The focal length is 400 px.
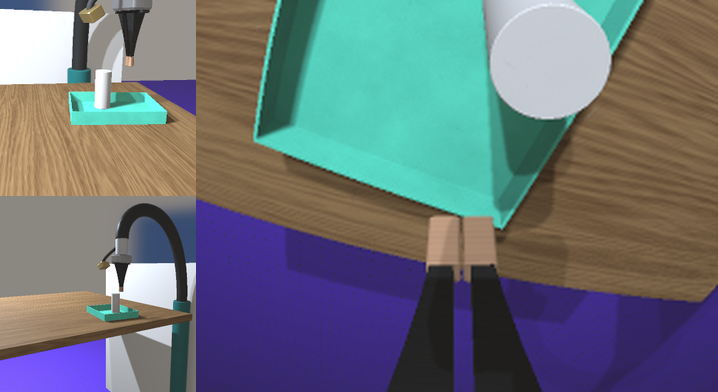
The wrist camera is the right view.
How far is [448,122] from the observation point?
0.225 metres

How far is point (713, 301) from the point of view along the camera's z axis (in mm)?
1928

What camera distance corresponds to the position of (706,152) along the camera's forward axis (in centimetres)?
23.4

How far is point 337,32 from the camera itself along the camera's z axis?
0.192 m

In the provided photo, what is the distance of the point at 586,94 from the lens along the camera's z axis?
118 millimetres

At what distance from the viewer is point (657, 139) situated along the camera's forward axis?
23.0 cm

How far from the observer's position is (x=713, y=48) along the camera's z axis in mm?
189

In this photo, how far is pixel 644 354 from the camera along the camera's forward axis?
7.465ft

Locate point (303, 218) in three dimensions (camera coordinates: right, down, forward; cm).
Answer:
(-11.3, 1.8, 28.2)

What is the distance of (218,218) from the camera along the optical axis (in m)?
1.616
